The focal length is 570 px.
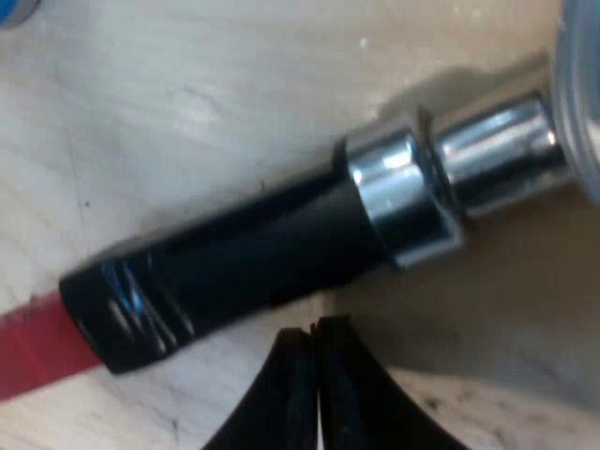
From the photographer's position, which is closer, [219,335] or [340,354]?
[340,354]

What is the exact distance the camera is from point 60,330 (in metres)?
0.129

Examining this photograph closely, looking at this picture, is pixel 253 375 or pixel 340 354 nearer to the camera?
pixel 340 354

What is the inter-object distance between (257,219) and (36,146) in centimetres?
7.2

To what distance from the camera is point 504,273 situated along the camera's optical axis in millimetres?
105

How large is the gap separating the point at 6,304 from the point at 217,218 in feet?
0.322

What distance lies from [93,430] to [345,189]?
0.427ft

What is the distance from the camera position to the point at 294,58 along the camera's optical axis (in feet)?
0.346

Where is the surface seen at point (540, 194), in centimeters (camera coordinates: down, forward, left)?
(-0.7, 9.7, -3.9)

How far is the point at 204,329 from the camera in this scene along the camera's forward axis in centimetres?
11.4

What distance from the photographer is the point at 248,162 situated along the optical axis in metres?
0.118

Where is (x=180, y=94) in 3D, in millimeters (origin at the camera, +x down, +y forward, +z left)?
(-29, 119, 26)

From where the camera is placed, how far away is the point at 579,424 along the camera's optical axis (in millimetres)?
110

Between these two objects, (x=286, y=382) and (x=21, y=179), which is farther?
(x=21, y=179)

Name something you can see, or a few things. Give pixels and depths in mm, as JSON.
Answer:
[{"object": "bright silver collar", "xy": [403, 202], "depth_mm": 90}]

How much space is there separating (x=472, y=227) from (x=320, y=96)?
37mm

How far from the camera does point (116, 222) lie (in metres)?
0.140

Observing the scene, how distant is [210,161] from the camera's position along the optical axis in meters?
0.122
